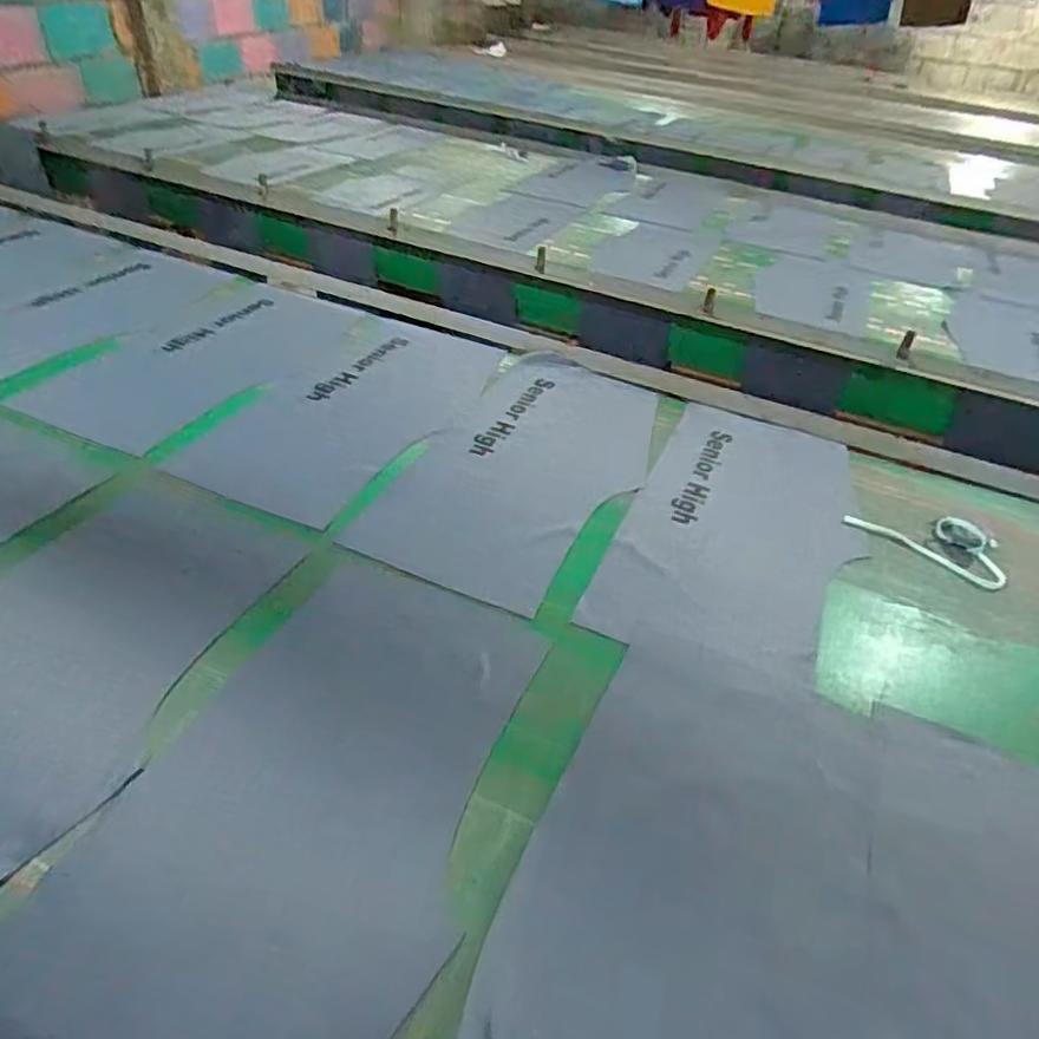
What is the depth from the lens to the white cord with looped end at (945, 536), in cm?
100.8
